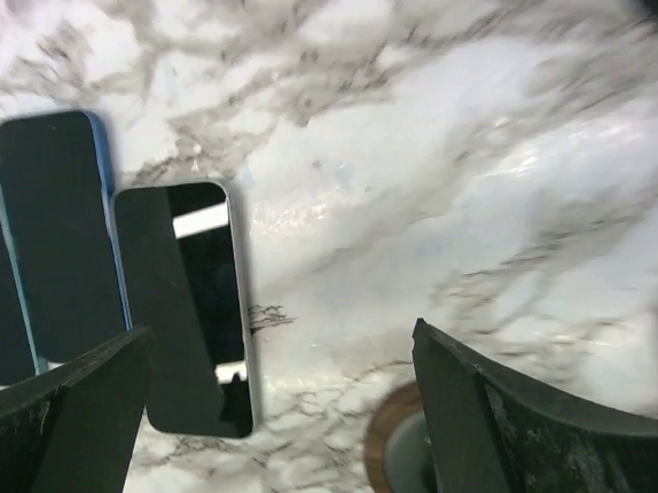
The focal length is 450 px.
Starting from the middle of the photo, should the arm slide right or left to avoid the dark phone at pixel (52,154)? right
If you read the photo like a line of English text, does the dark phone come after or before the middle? before
